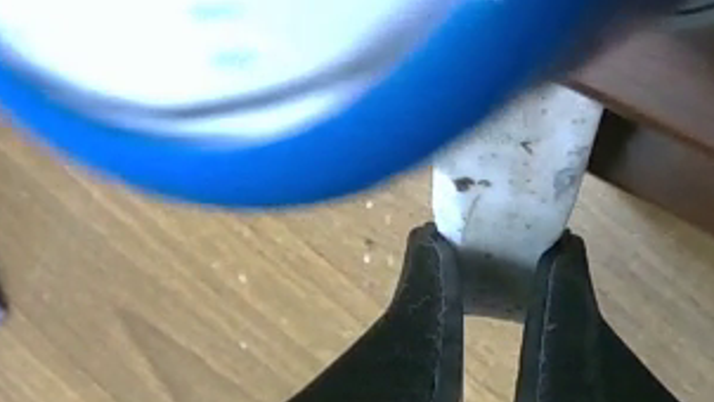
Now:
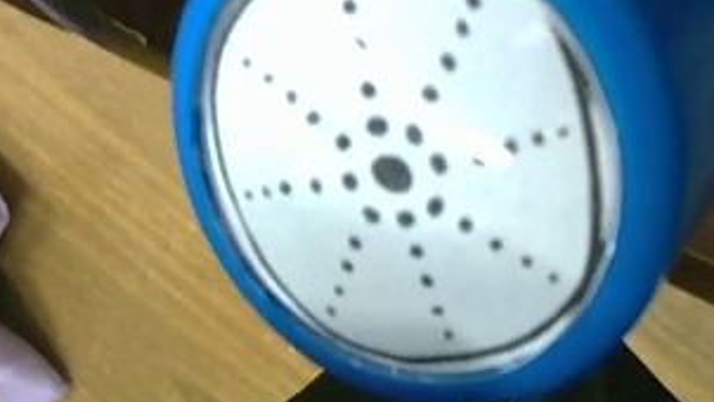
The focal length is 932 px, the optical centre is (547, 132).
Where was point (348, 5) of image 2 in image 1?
out of view
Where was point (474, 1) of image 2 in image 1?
out of view
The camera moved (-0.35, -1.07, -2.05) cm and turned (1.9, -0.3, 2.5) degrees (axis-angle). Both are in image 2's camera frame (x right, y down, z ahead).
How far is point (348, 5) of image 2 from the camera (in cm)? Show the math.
Match in image 1: out of view, so can't triangulate
Depth by eye: about 4.9 cm
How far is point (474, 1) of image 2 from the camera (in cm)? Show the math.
Match in image 1: out of view, so can't triangulate
Depth by eye: about 4.6 cm
